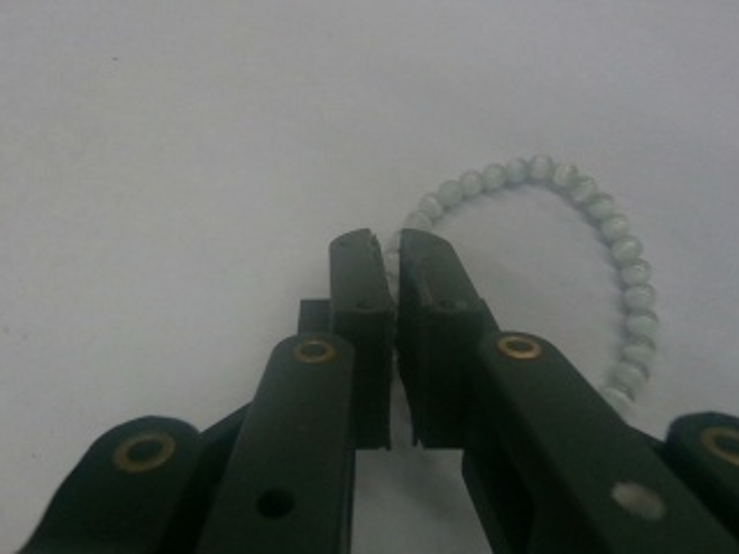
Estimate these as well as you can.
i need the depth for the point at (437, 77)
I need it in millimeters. Approximately 133 mm
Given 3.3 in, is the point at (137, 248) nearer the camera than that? Nope
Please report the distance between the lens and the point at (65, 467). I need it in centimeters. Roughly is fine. Approximately 10 cm
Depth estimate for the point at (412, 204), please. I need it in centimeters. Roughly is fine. Approximately 12 cm
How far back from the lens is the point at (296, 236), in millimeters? Approximately 115 mm
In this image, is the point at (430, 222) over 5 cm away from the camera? Yep
